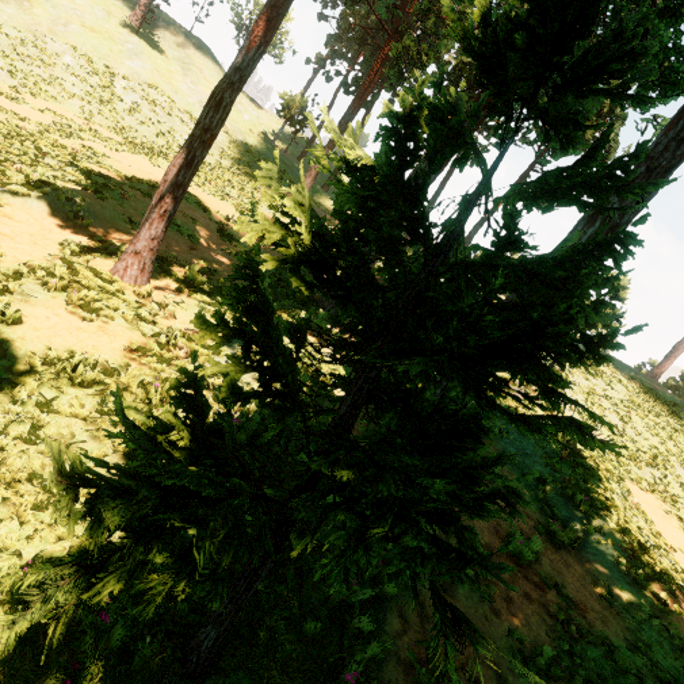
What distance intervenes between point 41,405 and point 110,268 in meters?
5.62

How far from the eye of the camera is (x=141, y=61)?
109 ft

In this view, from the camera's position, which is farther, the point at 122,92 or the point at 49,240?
the point at 122,92

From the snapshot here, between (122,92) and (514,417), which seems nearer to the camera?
(514,417)

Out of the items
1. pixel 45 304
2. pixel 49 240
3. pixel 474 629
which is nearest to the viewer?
pixel 474 629

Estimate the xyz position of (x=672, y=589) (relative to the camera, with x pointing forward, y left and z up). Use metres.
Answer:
(10.36, -7.40, -5.50)

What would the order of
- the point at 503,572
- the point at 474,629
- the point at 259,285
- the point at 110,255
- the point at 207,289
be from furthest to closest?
the point at 207,289
the point at 110,255
the point at 259,285
the point at 474,629
the point at 503,572

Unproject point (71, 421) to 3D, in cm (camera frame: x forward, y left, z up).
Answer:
(589, 368, -105)

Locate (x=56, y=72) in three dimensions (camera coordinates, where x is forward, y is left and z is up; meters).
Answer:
(26.82, 18.83, 17.81)

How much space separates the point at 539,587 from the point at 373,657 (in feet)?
16.9

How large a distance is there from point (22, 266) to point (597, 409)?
2604 centimetres

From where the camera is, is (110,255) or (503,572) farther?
(110,255)

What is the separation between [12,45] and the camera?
25.6 m

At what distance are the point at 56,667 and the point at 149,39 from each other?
5056 centimetres

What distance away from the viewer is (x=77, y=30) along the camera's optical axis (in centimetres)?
3011

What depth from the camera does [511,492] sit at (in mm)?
2196

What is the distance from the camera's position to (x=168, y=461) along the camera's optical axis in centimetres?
278

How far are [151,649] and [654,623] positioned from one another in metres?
9.70

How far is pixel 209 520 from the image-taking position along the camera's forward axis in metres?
2.71

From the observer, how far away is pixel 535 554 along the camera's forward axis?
30.9 ft

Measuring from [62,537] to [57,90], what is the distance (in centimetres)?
3192

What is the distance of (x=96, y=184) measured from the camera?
1359 cm

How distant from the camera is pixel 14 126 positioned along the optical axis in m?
17.0
